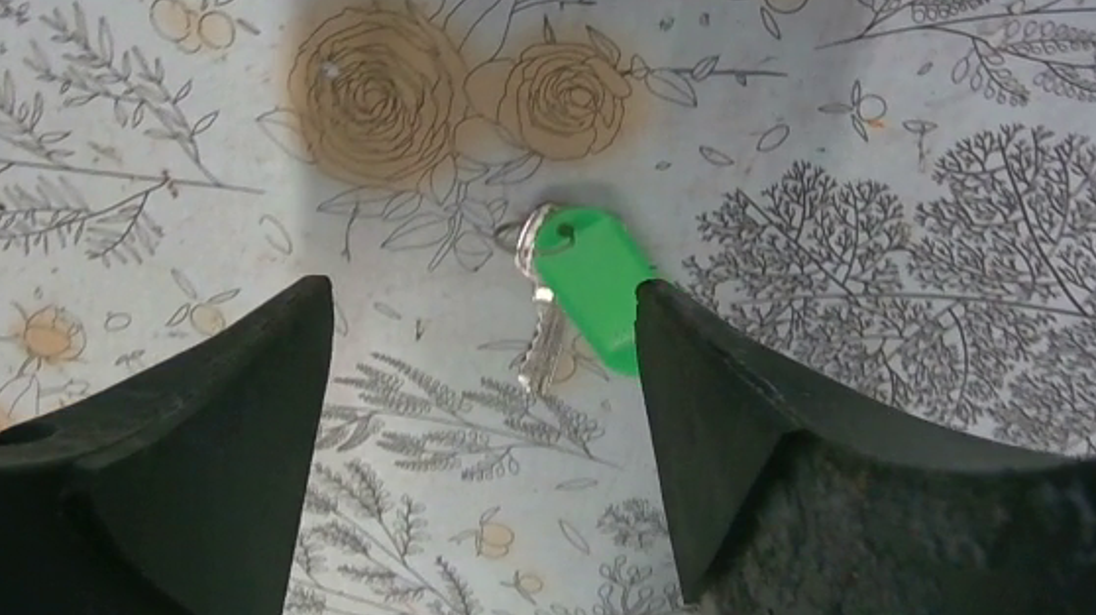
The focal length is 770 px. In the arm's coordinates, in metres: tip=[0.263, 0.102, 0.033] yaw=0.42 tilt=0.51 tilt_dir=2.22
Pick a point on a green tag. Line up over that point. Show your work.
Green tag: pixel (594, 268)
Going straight down, the gripper lands at: (501, 234)
Gap right in the image ≈ 0.022 m
Gap up in the image ≈ -0.005 m
Image right, in the arm's axes = (cos(yaw), sin(yaw)) = (cos(0.42), sin(0.42)) = (0.913, 0.408)
Image up, in the arm's axes = (-sin(yaw), cos(yaw)) = (-0.408, 0.913)
Move = gap right * image right + gap up * image up = 0.022 * (0.913, 0.408) + (-0.005) * (-0.408, 0.913) = (0.022, 0.004) m
Goal = tip + move = (0.263, 0.102) + (0.022, 0.004) = (0.285, 0.106) m
Distance to move = sqrt(0.022^2 + 0.004^2) = 0.022 m
Lined up to begin with (within 0.02 m)? 0.022 >= 0.02, so no
